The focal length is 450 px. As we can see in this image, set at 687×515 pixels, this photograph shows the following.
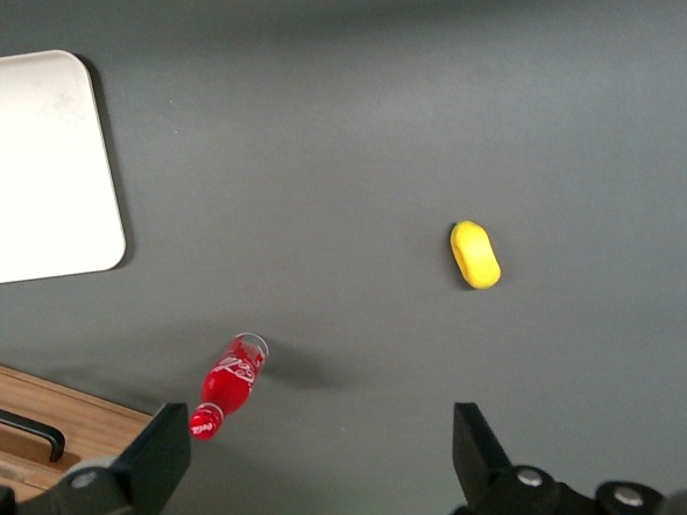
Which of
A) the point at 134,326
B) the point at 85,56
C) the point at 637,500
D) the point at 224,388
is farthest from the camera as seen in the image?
the point at 134,326

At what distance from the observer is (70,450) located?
506 mm

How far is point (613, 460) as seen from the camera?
24.74 inches

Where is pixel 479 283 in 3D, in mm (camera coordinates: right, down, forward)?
(165, 32, 545)

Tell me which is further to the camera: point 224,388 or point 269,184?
point 269,184

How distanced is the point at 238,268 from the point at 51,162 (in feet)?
0.862

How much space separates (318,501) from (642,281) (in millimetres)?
537

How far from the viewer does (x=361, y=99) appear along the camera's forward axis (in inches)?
21.25

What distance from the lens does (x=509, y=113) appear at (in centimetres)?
54.4

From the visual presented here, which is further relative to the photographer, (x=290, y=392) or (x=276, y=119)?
(x=290, y=392)

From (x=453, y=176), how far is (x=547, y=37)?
0.195 meters

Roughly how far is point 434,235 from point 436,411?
0.803ft

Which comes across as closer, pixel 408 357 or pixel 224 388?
pixel 224 388

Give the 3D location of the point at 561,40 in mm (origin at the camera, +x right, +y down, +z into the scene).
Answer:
(260, -259, 529)

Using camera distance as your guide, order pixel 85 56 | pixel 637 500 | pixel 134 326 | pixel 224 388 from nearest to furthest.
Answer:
pixel 637 500
pixel 224 388
pixel 85 56
pixel 134 326

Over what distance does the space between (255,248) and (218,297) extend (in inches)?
3.25

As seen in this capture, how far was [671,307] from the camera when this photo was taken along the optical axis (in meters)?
0.588

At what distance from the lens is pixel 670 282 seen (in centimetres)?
58.2

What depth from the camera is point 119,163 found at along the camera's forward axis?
553 mm

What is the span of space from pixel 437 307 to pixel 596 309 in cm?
21.2

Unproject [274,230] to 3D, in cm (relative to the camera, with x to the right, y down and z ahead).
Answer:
(-8.8, -3.5, 56.8)

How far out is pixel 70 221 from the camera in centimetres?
56.4

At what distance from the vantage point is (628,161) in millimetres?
554
